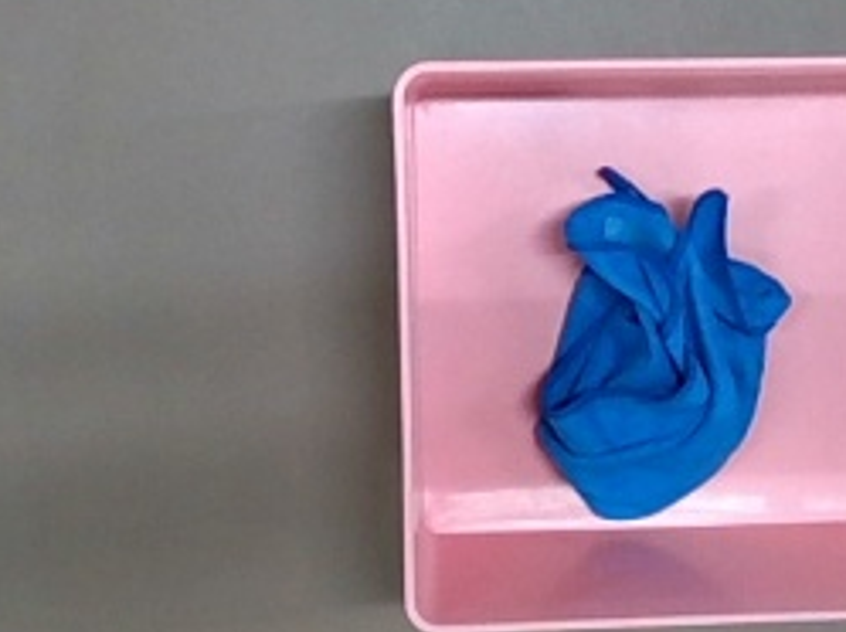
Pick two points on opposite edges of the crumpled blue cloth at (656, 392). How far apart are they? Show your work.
True size: about 14.7 cm
Edge pixels: (637, 516), (684, 221)
Size in pixels = sqrt((684 - 637)^2 + (516 - 221)^2) = 299 px
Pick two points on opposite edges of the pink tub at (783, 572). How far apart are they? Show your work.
True size: about 25.6 cm
Edge pixels: (777, 64), (786, 621)
Size in pixels = sqrt((786 - 777)^2 + (621 - 64)^2) = 557 px
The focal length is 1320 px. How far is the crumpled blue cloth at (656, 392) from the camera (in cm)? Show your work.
Depth = focal length * true size / size in pixels = 1320 * 14.7 / 299 = 64.9 cm
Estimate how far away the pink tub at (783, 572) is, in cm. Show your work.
Depth = focal length * true size / size in pixels = 1320 * 25.6 / 557 = 60.7 cm
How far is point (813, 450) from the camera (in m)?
0.655
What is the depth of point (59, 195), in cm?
63.4
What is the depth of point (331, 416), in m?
0.647
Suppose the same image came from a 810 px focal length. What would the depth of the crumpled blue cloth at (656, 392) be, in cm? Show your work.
Depth = focal length * true size / size in pixels = 810 * 14.7 / 299 = 39.8 cm
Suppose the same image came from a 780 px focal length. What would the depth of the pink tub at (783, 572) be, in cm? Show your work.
Depth = focal length * true size / size in pixels = 780 * 25.6 / 557 = 35.8 cm
